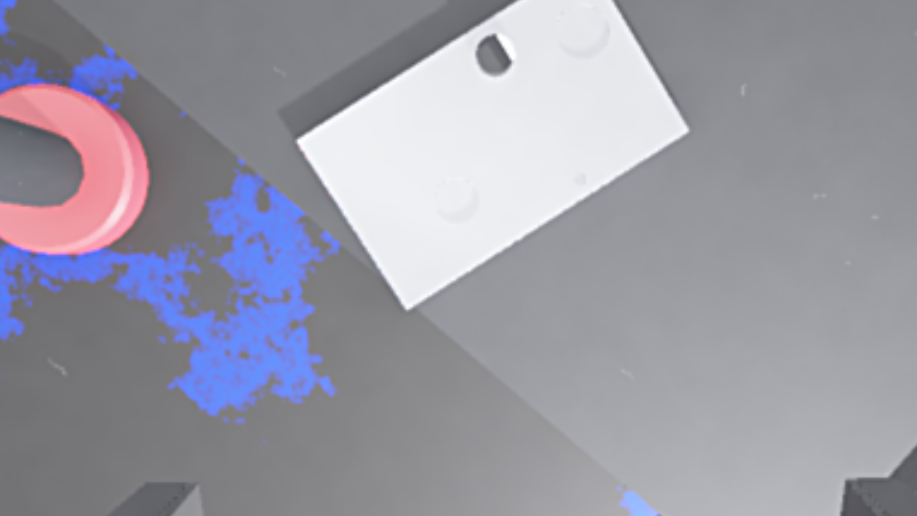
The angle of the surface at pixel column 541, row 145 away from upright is 90°.
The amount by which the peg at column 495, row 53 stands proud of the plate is 8 millimeters.
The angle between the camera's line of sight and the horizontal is 87°.
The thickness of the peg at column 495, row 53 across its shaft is 21 millimeters.
